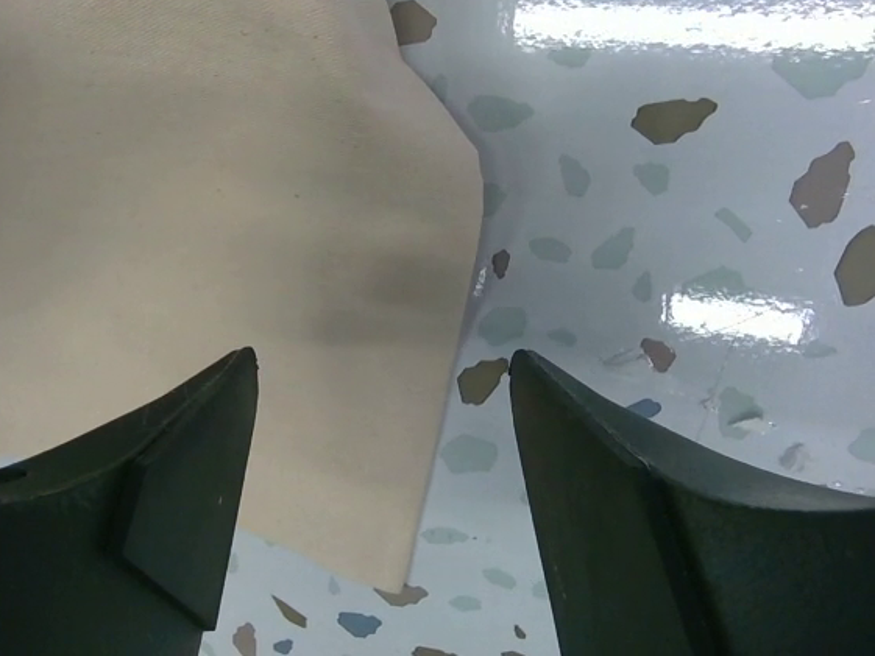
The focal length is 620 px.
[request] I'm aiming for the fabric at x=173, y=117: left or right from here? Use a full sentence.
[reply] To grasp the fabric at x=173, y=117, the jaws have to slide left.
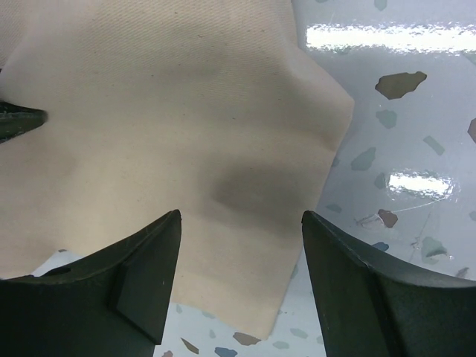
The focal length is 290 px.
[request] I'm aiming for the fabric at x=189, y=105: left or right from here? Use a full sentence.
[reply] To grasp the fabric at x=189, y=105, the jaws have to slide left.
